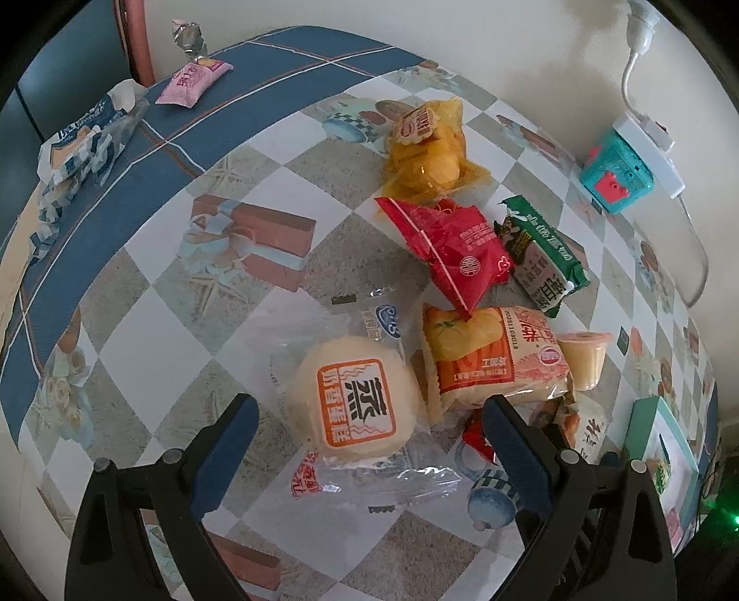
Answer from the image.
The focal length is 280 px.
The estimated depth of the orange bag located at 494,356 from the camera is 0.12 m.
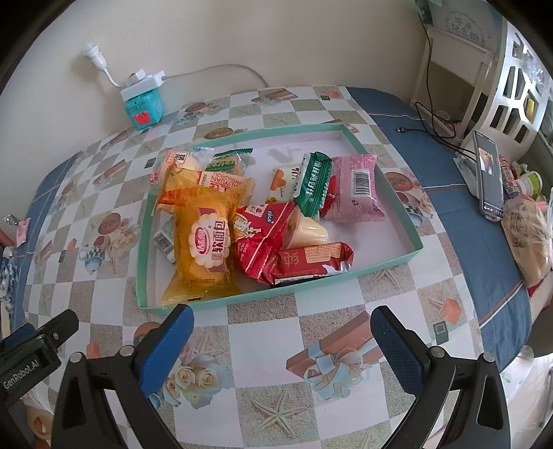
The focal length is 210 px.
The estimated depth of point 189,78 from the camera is 0.37 m.
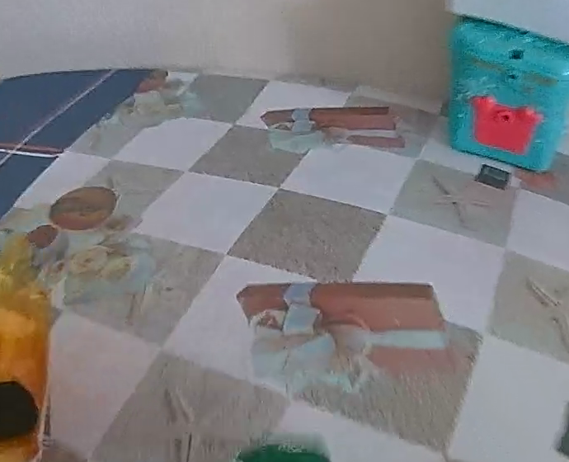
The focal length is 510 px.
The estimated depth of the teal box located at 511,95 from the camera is 0.27 m.
